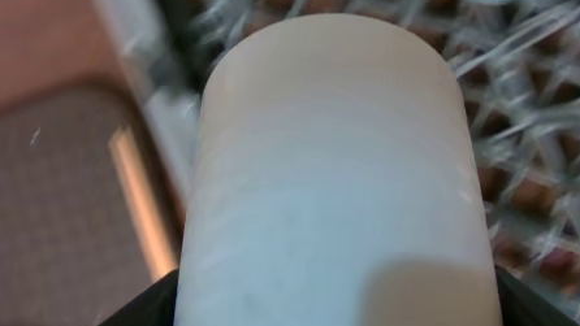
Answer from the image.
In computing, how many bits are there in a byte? Eight bits
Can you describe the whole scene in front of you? A pale, rounded object with a smooth surface fills the middle of the view, with dark shapes at the bottom on both sides of it. Behind it on the right is a blurred grey lattice over a reddish-brown background. On the left there is a dark, round-cornered surface with a thin orange strip beside it.
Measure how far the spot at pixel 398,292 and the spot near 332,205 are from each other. Around 0.7 inches.
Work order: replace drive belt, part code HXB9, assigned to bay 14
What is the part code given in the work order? HXB9
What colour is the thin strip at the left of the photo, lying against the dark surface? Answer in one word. Orange
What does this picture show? It shows a smooth, pale, rounded object close to the camera, in front of a blurry grid-like rack and a dark surface.
